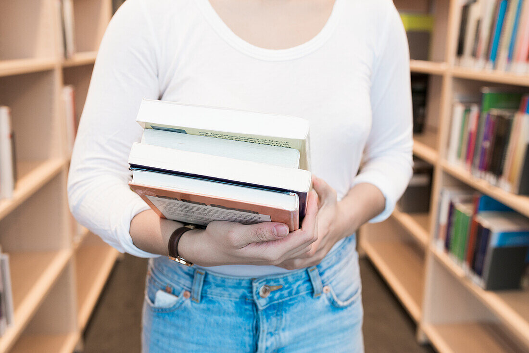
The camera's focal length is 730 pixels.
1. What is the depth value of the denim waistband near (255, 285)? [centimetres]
108.6 cm
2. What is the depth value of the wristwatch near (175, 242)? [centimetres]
97.6 cm
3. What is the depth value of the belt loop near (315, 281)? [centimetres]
111.9 cm
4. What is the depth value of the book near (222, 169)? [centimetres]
83.2 cm
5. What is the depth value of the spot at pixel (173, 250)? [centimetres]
97.9 cm
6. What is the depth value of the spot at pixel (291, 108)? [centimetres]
107.3 cm
